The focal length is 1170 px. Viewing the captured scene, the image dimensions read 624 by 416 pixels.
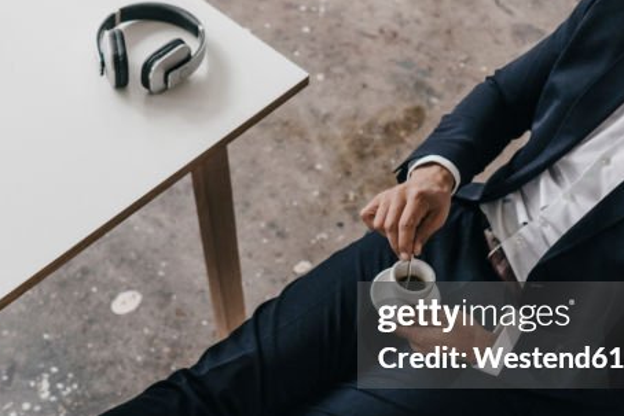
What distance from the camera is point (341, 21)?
3.05 metres

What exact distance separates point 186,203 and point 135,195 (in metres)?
0.96

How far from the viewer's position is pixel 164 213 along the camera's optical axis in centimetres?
268

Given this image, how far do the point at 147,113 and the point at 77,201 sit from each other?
0.64 feet

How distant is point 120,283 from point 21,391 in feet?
1.07

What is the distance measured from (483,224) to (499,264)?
86 millimetres

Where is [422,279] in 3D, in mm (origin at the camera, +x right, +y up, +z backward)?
(161, -105, -1746)

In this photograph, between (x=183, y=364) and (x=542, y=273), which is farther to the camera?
(x=183, y=364)

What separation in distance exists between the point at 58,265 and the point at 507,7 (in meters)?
1.79

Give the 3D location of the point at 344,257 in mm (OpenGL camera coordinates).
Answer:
(54, -84, -2005)

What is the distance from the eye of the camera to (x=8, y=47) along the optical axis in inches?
74.6

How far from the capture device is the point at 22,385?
241 centimetres

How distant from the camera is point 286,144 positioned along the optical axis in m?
2.81

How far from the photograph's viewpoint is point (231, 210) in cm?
210

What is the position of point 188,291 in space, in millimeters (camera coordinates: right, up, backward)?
(-270, -184, -2564)

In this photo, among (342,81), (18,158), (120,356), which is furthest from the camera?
(342,81)

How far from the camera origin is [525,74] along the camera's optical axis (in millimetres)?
2007

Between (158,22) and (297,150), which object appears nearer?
(158,22)

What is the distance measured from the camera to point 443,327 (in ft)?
6.12

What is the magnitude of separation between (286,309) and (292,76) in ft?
1.26

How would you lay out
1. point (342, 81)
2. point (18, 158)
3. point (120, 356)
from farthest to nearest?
point (342, 81) → point (120, 356) → point (18, 158)

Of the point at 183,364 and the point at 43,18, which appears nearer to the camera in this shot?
the point at 43,18

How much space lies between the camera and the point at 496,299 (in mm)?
1968
